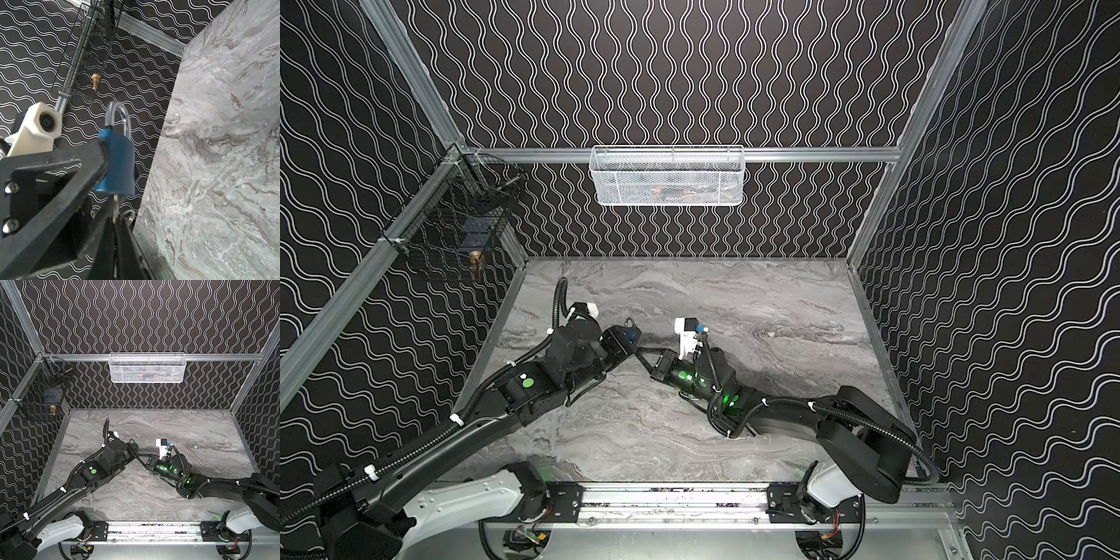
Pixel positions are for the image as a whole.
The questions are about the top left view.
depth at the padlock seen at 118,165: 0.097 m
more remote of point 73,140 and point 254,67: Point 73,140
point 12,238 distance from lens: 0.071 m
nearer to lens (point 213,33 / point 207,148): Point 207,148
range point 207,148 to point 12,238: 0.374 m
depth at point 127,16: 0.619 m
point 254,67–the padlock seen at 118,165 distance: 0.361 m
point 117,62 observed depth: 0.632 m
